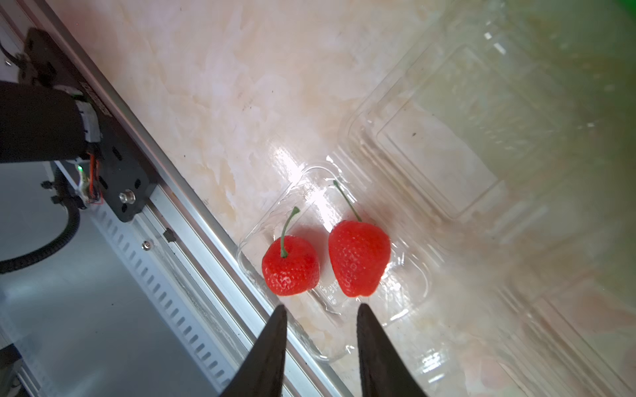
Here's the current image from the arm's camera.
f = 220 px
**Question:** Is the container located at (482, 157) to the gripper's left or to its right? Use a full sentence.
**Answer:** In this image, the container sits on the gripper's right.

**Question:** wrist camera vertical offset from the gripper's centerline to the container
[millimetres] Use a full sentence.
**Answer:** The gripper's vertical error to the container, expressed in its own frame, is 49 millimeters up.

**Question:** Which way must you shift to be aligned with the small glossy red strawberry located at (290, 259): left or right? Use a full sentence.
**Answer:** Relative to the end effector, the small glossy red strawberry located at (290, 259) falls on the left.

